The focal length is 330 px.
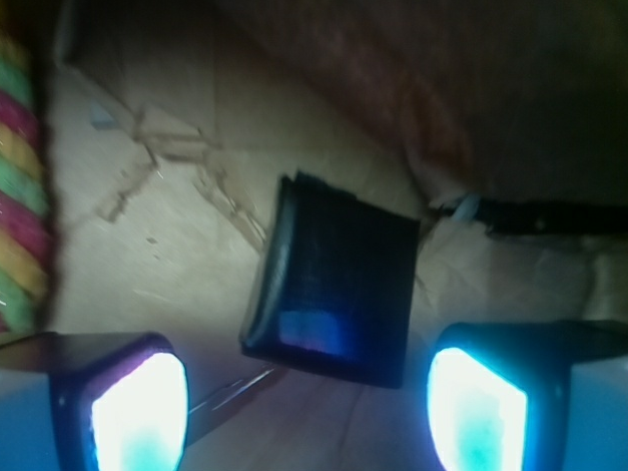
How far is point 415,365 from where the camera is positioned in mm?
115

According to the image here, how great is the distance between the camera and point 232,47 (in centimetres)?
11.8

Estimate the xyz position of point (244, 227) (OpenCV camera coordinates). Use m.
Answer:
(-0.023, -0.003, 0.112)

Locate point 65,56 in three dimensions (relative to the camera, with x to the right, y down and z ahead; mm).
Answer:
(-84, -61, 101)

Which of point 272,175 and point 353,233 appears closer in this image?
point 353,233

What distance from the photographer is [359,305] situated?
87mm

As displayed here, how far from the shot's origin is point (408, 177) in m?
0.128

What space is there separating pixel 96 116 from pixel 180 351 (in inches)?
3.22

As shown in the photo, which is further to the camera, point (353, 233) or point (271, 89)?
point (271, 89)

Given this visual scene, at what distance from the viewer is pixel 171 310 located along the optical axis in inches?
4.05

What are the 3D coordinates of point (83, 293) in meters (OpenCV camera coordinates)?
(-0.071, 0.018, 0.096)

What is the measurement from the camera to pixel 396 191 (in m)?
0.126

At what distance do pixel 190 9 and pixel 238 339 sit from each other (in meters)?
0.120

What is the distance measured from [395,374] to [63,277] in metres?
0.102

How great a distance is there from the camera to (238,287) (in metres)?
0.109

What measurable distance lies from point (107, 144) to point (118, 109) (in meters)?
0.013

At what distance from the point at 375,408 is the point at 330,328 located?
0.167 feet

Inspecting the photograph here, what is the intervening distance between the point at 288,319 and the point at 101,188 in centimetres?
7.4

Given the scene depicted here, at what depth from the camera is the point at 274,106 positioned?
0.120 meters

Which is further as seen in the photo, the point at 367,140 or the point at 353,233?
the point at 367,140

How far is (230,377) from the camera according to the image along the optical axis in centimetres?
10.5
